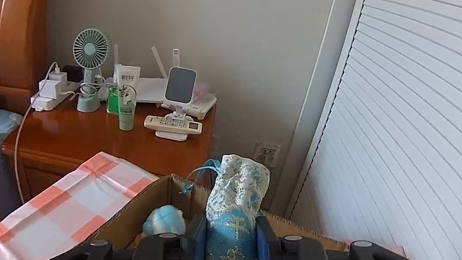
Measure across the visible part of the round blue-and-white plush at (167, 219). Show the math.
Physical size: about 4.6 cm
Endpoints: (146, 220), (184, 219)
Size in pixels = sqrt((184 - 146)^2 + (220 - 219)^2) = 38 px
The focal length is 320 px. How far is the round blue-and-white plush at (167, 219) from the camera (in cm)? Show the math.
Depth = focal length * physical size / size in pixels = 320 * 4.6 / 38 = 38.7 cm
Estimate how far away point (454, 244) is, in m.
0.34
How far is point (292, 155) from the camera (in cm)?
106.6
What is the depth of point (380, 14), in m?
0.65
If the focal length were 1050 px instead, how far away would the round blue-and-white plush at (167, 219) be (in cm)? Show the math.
Depth = focal length * physical size / size in pixels = 1050 * 4.6 / 38 = 127.1 cm
